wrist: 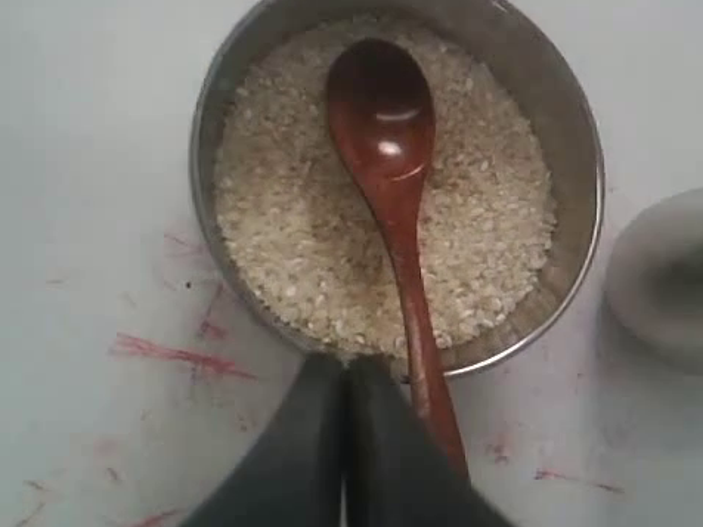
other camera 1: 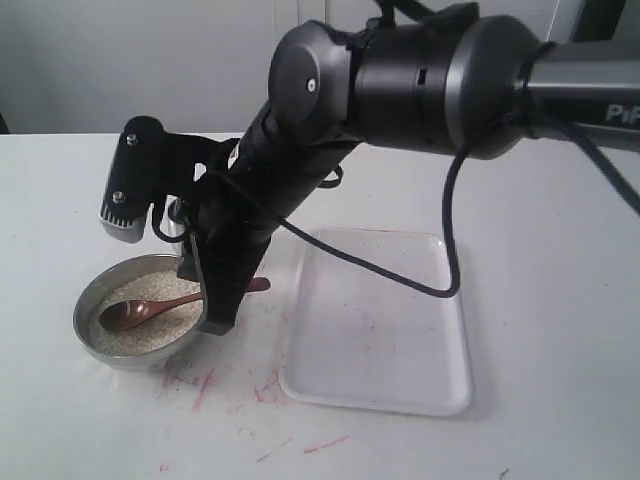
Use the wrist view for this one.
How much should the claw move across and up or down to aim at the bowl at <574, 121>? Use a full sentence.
In the plane perpendicular to the gripper's axis, the tool must move to align with the bowl at <574, 121> by 0.077 m right and 0.022 m up.

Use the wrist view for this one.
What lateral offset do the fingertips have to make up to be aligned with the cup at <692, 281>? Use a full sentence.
With respect to the gripper tips, the lateral displacement of the cup at <692, 281> is 0.126 m right.

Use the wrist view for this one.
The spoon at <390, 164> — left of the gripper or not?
No

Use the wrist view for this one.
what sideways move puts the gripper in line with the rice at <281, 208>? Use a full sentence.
Measured left/right from the fingertips, the rice at <281, 208> sits 0.021 m left.

